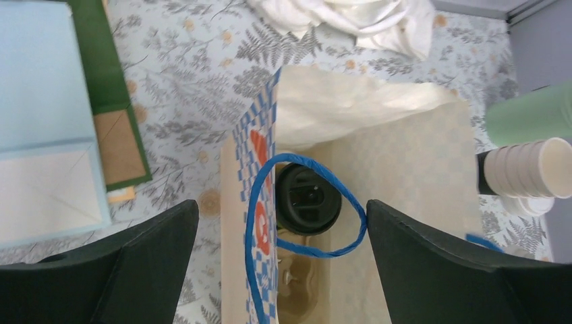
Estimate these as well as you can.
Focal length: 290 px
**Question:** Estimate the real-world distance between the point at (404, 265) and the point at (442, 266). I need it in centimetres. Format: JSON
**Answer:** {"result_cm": 2.6}

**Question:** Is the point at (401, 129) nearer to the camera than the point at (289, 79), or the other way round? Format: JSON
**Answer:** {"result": "point at (289, 79)"}

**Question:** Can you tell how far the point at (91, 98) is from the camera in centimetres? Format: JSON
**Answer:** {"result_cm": 36.4}

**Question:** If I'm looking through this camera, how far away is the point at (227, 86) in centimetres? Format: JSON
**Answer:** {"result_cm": 44.7}

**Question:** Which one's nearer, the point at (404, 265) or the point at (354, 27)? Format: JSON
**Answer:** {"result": "point at (404, 265)"}

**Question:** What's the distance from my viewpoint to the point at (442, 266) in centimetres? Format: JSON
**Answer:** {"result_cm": 7.8}

